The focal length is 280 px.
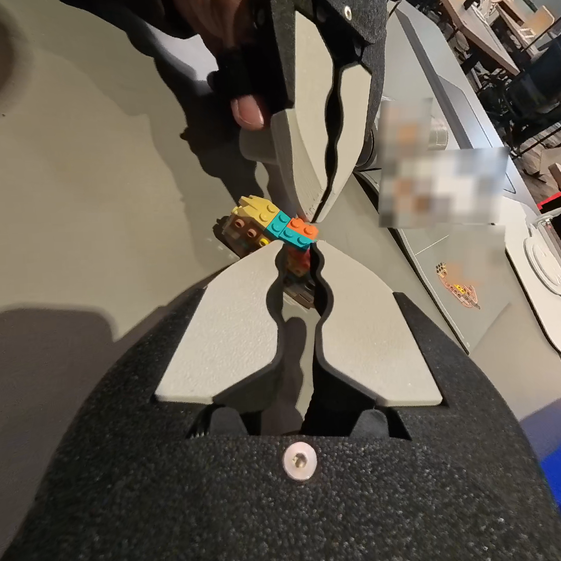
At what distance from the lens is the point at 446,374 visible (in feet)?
0.225

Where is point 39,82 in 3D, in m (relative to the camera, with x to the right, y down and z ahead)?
(-0.133, -0.111, 0.161)

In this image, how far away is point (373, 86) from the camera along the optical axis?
6.27 inches

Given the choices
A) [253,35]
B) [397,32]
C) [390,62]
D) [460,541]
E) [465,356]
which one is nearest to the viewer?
[460,541]

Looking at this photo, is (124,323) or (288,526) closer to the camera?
(288,526)

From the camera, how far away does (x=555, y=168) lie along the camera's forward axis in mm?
1224

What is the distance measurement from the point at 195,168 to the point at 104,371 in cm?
12.6

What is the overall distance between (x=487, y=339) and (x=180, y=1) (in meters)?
0.352

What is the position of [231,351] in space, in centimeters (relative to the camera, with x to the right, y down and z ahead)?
(-1.2, 1.8, 7.7)

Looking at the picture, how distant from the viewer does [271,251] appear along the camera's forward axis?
0.382 feet

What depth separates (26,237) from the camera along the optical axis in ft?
0.439

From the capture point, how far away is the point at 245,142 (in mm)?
166

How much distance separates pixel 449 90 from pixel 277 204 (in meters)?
0.523

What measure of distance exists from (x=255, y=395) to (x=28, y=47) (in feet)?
0.759

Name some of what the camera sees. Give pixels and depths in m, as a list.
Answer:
- white flat stand (556, 308): 0.340 m

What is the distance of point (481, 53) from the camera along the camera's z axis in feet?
6.085

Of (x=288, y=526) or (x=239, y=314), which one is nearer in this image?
(x=288, y=526)

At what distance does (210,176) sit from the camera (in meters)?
0.188
